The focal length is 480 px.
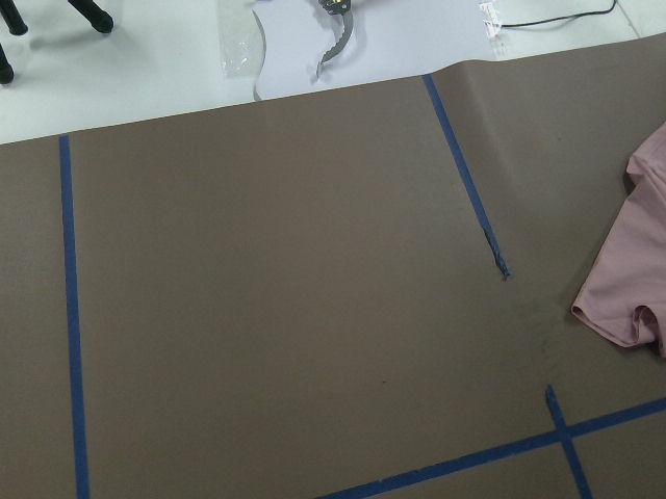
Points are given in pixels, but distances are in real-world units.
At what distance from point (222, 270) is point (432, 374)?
21.7 cm

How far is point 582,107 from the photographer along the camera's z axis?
55.7cm

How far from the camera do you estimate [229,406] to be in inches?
16.38

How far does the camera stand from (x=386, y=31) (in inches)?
28.01

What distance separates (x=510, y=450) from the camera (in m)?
0.417

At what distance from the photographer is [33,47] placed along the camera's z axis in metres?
0.675

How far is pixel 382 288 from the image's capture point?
18.22 inches

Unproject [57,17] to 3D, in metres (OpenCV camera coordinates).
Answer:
(-0.399, -0.341, 0.696)

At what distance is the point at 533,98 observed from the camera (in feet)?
1.828

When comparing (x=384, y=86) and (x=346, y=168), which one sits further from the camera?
(x=384, y=86)

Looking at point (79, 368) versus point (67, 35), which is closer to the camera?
point (79, 368)

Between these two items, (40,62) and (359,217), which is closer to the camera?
(359,217)

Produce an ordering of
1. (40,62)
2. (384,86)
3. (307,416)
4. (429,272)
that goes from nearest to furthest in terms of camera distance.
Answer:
1. (307,416)
2. (429,272)
3. (384,86)
4. (40,62)

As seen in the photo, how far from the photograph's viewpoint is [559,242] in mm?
493

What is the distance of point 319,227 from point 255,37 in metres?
0.371

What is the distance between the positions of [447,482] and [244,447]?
173 millimetres

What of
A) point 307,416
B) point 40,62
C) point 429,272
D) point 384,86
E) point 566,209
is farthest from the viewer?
point 40,62

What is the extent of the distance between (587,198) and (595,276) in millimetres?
90

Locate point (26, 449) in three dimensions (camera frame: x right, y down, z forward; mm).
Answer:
(-251, 162, 394)

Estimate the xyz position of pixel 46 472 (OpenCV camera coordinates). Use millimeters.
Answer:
(-232, 178, 389)

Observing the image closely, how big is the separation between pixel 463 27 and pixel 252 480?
67.1 cm

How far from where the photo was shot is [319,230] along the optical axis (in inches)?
18.93

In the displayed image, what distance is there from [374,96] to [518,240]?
0.733 feet
